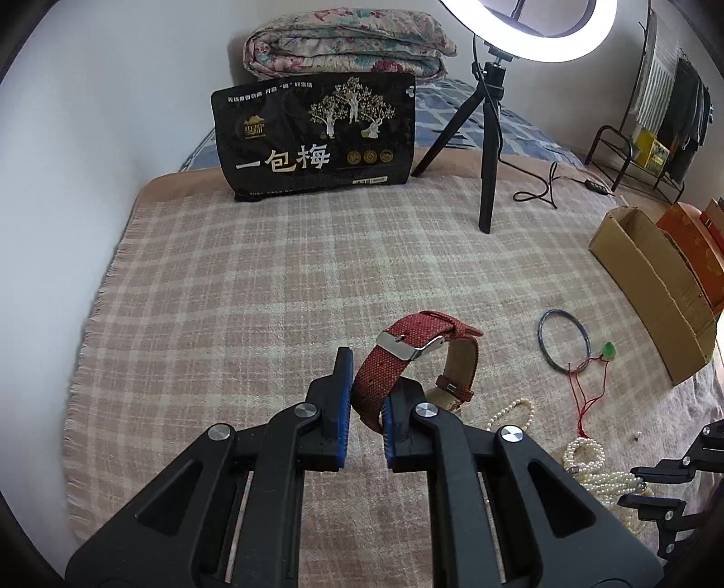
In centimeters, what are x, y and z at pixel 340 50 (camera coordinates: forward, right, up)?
(67.8, -7.9, 78.1)

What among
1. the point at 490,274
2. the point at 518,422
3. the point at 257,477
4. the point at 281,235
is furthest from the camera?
the point at 281,235

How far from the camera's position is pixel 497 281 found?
25.4cm

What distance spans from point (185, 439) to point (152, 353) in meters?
0.085

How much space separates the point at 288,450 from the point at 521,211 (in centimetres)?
38.9

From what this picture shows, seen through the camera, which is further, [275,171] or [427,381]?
[275,171]

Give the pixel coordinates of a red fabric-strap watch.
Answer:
(415, 353)

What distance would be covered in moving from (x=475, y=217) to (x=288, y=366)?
27.1cm

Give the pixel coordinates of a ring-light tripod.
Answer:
[489,149]

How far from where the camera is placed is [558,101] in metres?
1.207

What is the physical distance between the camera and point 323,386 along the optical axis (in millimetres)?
93

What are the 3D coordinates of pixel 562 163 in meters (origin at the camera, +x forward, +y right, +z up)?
(0.473, 0.453, 0.278)

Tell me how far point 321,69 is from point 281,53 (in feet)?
0.494

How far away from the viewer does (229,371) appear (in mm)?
187

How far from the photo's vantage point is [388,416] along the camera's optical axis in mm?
78

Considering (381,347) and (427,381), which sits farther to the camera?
(427,381)

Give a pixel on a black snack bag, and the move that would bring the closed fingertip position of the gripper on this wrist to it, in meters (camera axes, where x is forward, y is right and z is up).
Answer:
[316, 135], offset (0.151, -0.054, 0.206)

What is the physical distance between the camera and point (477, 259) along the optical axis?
0.272 metres

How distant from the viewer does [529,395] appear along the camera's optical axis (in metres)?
0.183

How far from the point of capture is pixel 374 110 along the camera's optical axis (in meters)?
0.276

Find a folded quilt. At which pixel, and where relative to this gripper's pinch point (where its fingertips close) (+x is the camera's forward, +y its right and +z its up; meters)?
(348,45), offset (0.538, -0.050, 0.831)
